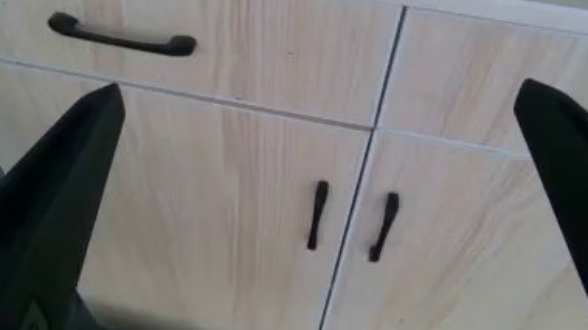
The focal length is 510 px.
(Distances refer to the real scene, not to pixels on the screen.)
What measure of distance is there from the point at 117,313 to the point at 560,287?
87.1 cm

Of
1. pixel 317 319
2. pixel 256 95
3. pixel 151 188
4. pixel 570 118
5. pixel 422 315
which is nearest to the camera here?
pixel 570 118

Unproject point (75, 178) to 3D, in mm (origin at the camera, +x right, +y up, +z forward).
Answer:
(-41, -2, 95)

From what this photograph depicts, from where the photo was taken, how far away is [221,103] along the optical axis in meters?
0.463

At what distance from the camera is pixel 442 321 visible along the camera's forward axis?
75.3 centimetres

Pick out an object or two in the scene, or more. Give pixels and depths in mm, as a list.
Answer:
- drawer handle (124, 42): 410 mm

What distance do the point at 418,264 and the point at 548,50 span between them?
13.69 inches

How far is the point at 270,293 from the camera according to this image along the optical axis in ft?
2.704

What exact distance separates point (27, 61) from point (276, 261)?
0.404 metres

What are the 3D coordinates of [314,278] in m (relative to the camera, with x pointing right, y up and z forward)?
(0.028, -0.157, 0.731)

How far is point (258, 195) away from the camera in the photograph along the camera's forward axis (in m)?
0.584

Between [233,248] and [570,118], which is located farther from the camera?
[233,248]

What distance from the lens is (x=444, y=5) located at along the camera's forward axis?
0.337 metres

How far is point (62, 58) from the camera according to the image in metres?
0.463

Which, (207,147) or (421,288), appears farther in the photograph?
(421,288)

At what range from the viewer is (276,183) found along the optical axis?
55.4 centimetres

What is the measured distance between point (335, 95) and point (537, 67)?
153mm

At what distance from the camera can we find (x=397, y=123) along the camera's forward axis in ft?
1.429
